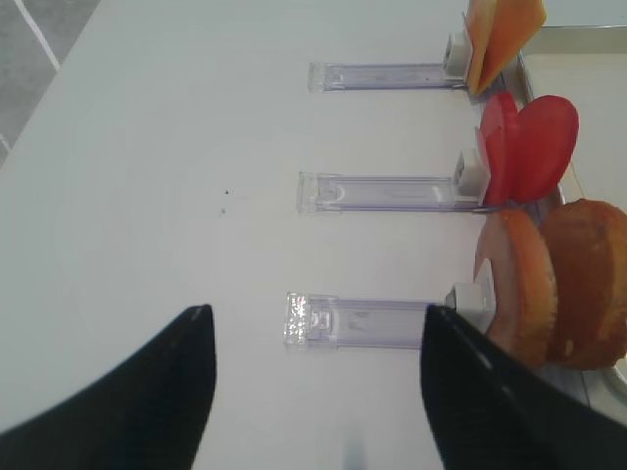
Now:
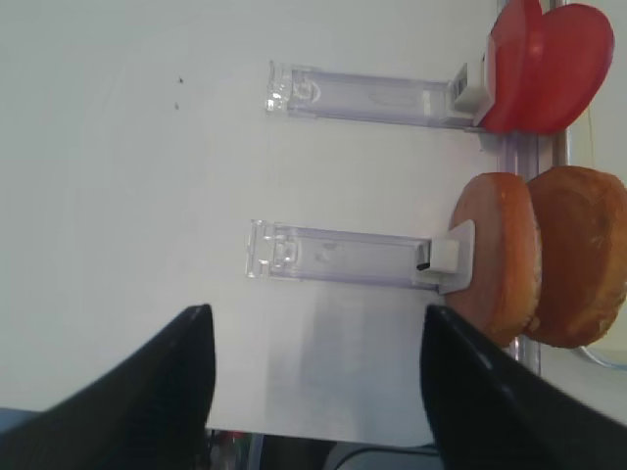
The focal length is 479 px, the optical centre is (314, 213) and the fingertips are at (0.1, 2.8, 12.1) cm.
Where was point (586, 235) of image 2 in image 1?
[589, 247]
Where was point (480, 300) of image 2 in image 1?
[505, 327]
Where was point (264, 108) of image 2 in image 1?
[295, 206]
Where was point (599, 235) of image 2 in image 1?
[600, 241]
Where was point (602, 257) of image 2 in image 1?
[609, 258]
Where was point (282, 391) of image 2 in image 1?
[320, 458]
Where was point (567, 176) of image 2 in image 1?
[564, 211]
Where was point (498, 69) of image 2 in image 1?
[488, 152]
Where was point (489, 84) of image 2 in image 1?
[483, 161]
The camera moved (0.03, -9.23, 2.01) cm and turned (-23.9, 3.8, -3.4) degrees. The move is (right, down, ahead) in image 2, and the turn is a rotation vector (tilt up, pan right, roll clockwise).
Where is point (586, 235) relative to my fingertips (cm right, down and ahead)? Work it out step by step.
Same point in image 1: (589, 247)
Lens distortion: small
Without the rotation = (589, 247) rotated by (23.9, -3.8, 3.4) degrees = (564, 59)
Shift in y = 59 - 235 = -176 px
Pixels from centre = 59 - 213 = -154 px
Depth = (focal length * move down - pixels from centre * move ahead) / shift = (479 * (-9.23) - (-154) * 2.01) / (-176) = (-4421.17 - (-309.54)) / (-176) = -4111.63 / (-176) = 23.4 cm
Right of the camera ≈ 13.1 cm
Down from the camera ≈ 1.1 cm
Offset = (right, down, depth) - fingertips = (13.1, 1.1, 23.4) - (0.1, 2.8, 12.1) = (13.0, -1.7, 11.3) cm
Between the fingers? no
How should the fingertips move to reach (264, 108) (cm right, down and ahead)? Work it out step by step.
Same point in image 1: (295, 206)
Lens distortion: small
Without the rotation = (295, 206) rotated by (23.9, -3.8, 3.4) degrees = (266, -11)
Shift in y = -11 - 108 = -119 px
Pixels from centre = -11 - 213 = -224 px
Depth = (focal length * move down - pixels from centre * move ahead) / shift = (479 * (-9.23) - (-224) * 2.01) / (-119) = (-4421.17 - (-450.24)) / (-119) = -3970.93 / (-119) = 33.4 cm
Right of the camera = (x - centre x) * depth / focal length = (264 - 314) * 33.4 / 479 = -3.5 cm
Down from the camera = (y - centre y) * depth / focal length = (108 - 213) * 33.4 / 479 = -7.3 cm
Offset = (right, down, depth) - fingertips = (-3.5, -7.3, 33.4) - (0.1, 2.8, 12.1) = (-3.6, -10.1, 21.3) cm
Between the fingers? no
